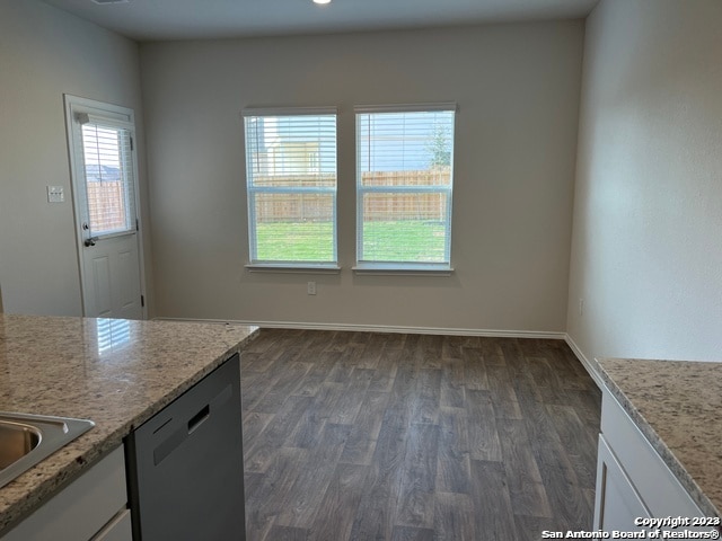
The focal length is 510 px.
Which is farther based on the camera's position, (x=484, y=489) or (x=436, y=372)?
(x=436, y=372)

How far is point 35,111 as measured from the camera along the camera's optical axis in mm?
3678

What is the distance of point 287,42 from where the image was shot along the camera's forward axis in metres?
4.57

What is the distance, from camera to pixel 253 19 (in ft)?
13.5

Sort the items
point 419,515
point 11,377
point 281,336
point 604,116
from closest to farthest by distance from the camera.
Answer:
point 11,377 < point 419,515 < point 604,116 < point 281,336

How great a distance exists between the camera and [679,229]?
2369 mm

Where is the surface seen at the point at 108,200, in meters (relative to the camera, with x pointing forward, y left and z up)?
(4.48, 2.22, 0.62)

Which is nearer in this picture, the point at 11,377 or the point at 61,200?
the point at 11,377

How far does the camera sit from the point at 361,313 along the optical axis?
16.0ft

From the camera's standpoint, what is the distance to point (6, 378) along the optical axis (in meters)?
1.35

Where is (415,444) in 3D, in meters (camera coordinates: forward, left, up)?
(2.77, -0.30, -0.95)

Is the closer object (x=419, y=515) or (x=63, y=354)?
(x=63, y=354)

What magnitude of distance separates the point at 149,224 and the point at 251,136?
1.37 meters

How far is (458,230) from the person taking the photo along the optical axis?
458 centimetres

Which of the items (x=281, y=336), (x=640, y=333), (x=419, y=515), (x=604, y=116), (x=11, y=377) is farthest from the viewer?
(x=281, y=336)

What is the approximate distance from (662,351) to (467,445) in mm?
1098

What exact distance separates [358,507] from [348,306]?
276 centimetres

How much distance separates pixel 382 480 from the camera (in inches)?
95.5

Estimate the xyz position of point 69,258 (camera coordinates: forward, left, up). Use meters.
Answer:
(4.04, 2.31, 0.09)

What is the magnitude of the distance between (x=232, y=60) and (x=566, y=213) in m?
3.31

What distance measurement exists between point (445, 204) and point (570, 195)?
1.07 metres

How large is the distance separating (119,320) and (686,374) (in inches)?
74.9

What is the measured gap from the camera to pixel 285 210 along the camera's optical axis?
486 cm
